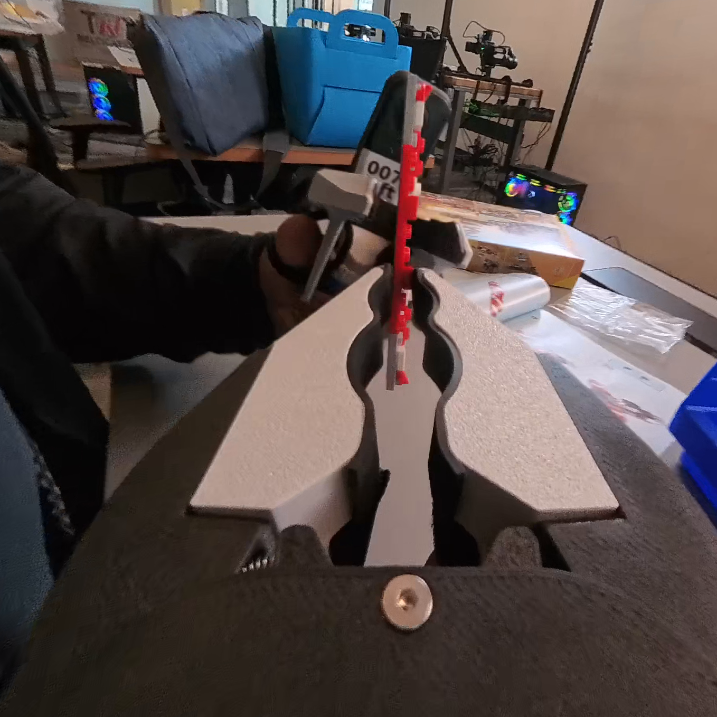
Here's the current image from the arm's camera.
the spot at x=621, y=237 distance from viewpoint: 9 feet
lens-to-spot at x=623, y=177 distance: 8 feet
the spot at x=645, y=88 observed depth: 7 feet
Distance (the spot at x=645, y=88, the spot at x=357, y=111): 8 feet
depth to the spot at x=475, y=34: 11 feet
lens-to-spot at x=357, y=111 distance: 3 feet
